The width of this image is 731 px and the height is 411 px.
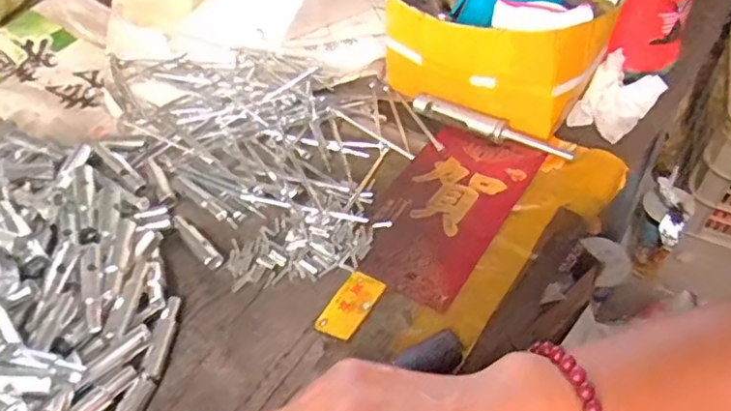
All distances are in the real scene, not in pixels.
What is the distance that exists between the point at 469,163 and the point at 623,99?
14.1cm

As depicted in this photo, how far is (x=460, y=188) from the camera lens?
0.424 m

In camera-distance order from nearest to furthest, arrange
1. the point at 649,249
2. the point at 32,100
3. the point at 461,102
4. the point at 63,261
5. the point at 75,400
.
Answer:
1. the point at 75,400
2. the point at 63,261
3. the point at 461,102
4. the point at 32,100
5. the point at 649,249

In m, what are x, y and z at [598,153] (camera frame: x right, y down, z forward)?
(0.180, -0.040, 0.438)

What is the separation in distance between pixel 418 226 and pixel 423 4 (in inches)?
7.25

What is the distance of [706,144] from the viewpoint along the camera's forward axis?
1.079 m

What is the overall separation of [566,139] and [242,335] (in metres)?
0.277

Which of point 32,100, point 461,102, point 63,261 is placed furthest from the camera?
point 32,100

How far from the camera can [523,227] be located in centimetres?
40.0

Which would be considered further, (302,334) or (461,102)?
(461,102)

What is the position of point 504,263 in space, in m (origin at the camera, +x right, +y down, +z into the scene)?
(0.092, 0.038, 0.382)

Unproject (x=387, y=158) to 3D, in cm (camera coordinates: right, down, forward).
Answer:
(1.8, -3.7, 45.8)

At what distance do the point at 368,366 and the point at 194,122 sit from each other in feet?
0.956

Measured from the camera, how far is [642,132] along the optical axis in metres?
1.098

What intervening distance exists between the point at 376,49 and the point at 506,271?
254 mm

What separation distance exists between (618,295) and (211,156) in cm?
81.2

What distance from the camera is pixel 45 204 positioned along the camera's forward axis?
408 mm

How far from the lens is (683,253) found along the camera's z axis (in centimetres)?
108.1

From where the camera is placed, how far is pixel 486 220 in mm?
408

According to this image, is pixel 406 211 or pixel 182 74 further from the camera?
pixel 182 74

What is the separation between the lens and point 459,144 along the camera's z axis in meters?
0.461

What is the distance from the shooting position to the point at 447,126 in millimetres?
478

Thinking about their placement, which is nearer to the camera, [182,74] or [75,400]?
[75,400]
